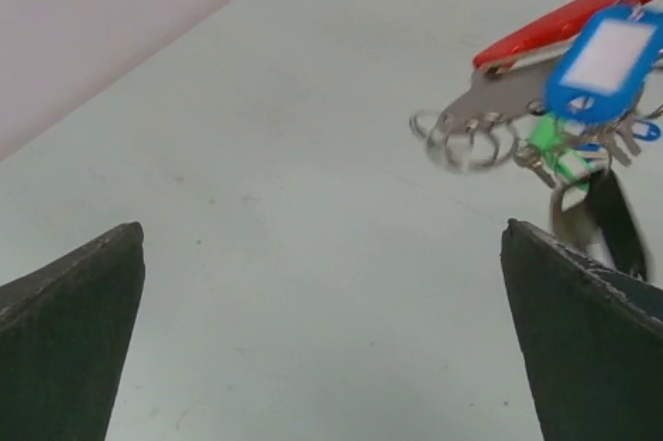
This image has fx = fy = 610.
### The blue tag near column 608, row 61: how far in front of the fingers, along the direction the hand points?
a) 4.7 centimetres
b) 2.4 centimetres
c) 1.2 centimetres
a

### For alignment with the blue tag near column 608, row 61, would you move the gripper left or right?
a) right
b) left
a

